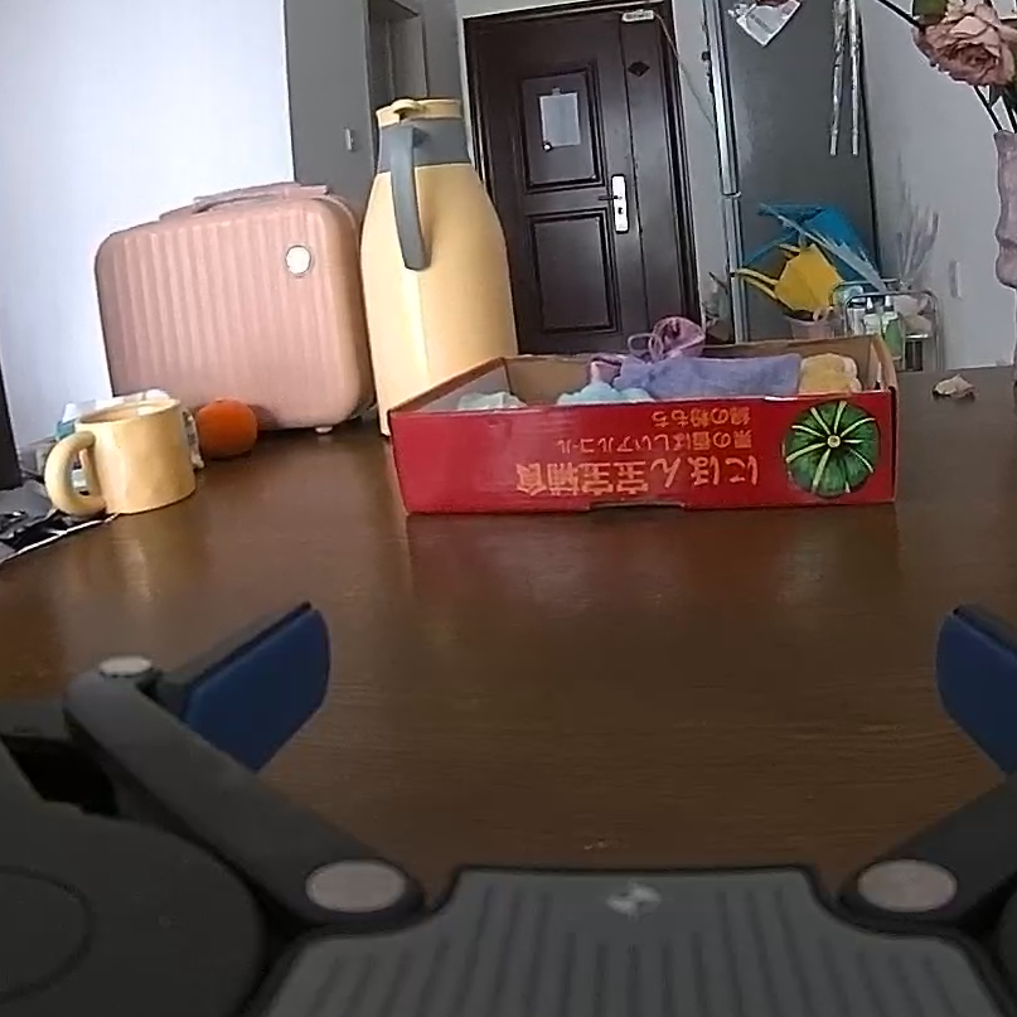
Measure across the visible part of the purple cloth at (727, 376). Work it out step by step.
Real span ≈ 13.6 cm
Edges: (615, 380), (799, 374)
Span in pixels = √((799 - 615)² + (380 - 374)²) = 184 px
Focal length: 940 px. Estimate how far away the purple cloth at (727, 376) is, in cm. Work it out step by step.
Depth = focal length · real span / span in pixels = 940 · 13.6 / 184 = 69.5 cm
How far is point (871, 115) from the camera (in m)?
3.221
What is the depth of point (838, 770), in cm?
29.2
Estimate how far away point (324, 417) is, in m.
0.903
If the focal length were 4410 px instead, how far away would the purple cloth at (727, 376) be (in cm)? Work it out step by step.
Depth = focal length · real span / span in pixels = 4410 · 13.6 / 184 = 326.0 cm
